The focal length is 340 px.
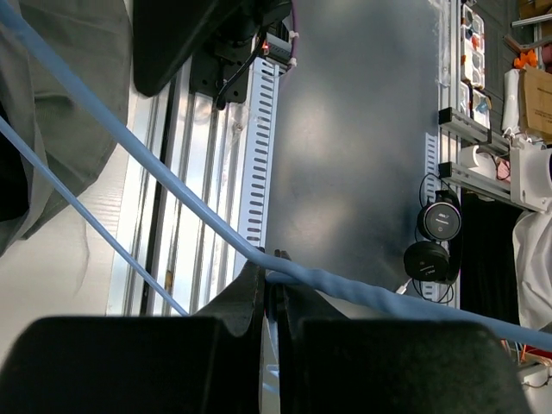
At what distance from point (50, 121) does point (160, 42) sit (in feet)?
0.867

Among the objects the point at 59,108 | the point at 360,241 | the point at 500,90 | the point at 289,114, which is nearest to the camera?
the point at 59,108

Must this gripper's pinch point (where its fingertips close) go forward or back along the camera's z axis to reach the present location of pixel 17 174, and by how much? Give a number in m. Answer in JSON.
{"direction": "forward", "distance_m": 0.118}

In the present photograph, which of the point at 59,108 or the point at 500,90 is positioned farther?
the point at 500,90

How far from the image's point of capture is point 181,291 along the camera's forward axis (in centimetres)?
36.5

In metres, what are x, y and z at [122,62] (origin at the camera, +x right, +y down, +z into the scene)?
(-0.160, -0.153, 0.344)

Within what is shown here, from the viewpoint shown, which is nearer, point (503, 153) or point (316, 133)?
point (316, 133)

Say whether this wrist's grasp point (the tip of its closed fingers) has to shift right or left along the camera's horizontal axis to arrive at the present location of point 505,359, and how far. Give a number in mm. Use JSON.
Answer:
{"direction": "right", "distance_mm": 24}

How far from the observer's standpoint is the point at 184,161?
14.96 inches

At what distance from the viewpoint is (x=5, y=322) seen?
281mm

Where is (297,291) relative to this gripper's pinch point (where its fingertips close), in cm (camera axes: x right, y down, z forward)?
(0.7, 0.3, -5.5)

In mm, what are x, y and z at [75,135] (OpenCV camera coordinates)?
(-191, -70, 315)

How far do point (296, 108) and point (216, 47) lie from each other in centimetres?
13.5

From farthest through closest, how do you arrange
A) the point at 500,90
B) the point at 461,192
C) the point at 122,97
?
1. the point at 500,90
2. the point at 461,192
3. the point at 122,97

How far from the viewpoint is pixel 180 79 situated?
0.380 meters

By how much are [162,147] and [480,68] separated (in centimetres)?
71.8

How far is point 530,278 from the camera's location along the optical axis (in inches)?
25.80

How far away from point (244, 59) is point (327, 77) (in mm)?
147

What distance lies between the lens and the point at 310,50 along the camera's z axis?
0.491 metres

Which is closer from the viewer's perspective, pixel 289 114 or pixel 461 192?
pixel 289 114

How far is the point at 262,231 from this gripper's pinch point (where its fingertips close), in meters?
0.277

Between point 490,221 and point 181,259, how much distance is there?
25.15 inches

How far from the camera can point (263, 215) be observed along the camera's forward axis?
428 mm

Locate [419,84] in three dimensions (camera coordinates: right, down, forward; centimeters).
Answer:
(27.1, -23.8, 63.5)

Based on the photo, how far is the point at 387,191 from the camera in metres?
0.562

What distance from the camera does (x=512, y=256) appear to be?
724mm

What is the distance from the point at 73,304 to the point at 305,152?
32.8cm
